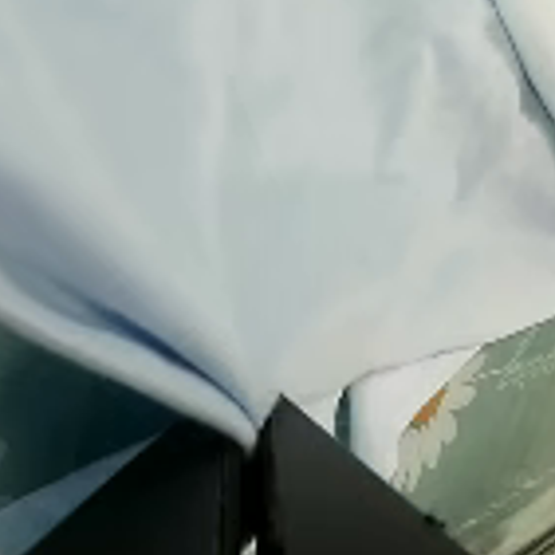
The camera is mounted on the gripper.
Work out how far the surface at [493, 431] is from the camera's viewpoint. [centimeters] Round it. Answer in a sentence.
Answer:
Measured from the camera, the surface at [493, 431] is 58 centimeters away.
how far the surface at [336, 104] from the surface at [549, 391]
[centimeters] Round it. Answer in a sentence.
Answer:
A string stretched from the surface at [336, 104] to the surface at [549, 391] would measure 38 centimeters.
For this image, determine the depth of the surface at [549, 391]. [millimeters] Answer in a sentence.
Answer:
From the lens, the surface at [549, 391] is about 635 millimeters away.
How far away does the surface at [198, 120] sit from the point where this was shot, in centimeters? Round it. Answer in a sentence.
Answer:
Looking through the camera, the surface at [198, 120] is about 26 centimeters away.
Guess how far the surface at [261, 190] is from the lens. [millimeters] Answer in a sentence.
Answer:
The distance from the camera to the surface at [261, 190] is 297 millimeters.
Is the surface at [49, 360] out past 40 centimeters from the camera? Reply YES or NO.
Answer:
NO
